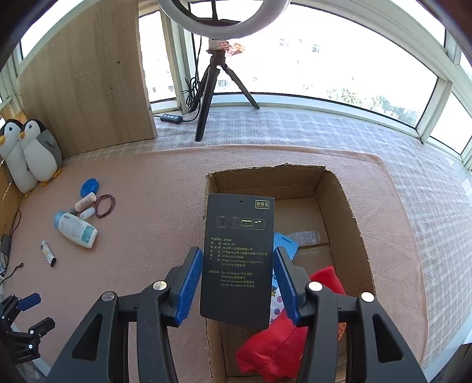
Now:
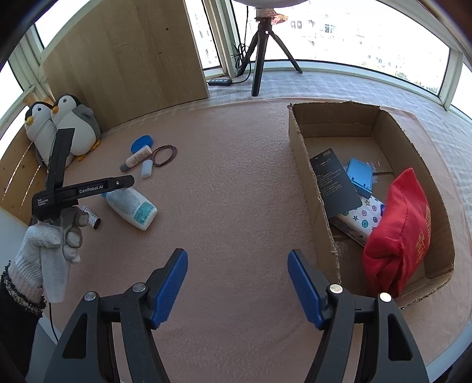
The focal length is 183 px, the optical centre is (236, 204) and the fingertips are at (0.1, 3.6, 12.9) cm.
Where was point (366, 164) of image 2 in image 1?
[293, 239]
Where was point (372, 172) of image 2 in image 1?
[298, 247]
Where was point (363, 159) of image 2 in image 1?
[294, 229]
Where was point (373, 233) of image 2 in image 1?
[249, 342]
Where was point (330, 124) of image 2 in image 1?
[260, 189]
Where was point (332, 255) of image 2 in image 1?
[206, 352]
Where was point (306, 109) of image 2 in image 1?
[230, 176]
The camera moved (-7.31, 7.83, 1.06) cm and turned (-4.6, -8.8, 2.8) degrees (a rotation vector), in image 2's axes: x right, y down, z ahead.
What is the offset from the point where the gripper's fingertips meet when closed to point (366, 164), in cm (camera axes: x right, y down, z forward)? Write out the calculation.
In image 1: (293, 239)
Lens distortion: too large to triangulate
Estimated depth ≈ 21.1 cm
Right of the camera ≈ 18.8 cm
Down from the camera ≈ -5.8 cm
Offset = (right, down, depth) - fingertips = (18.8, -5.8, 21.1) - (0.1, 3.6, 12.9) = (18.7, -9.4, 8.2) cm
Between the fingers? no
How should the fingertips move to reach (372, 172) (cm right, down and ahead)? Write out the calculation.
In image 1: (298, 247)
Lens distortion: too large to triangulate
Estimated depth ≈ 19.1 cm
Right of the camera ≈ 18.1 cm
Down from the camera ≈ -4.3 cm
Offset = (right, down, depth) - fingertips = (18.1, -4.3, 19.1) - (0.1, 3.6, 12.9) = (18.0, -7.9, 6.2) cm
Between the fingers? no
